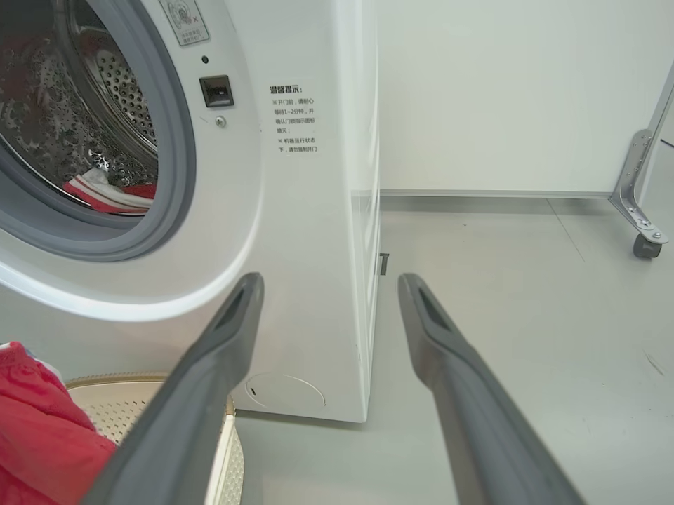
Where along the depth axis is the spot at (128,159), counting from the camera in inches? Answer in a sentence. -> I'd estimate 23.2 in.
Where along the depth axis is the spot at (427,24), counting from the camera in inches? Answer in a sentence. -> I'd estimate 25.6 in.
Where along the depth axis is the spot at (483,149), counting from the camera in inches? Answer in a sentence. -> I'd estimate 31.1 in.
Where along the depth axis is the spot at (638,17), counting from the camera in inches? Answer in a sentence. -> I'd estimate 23.6 in.
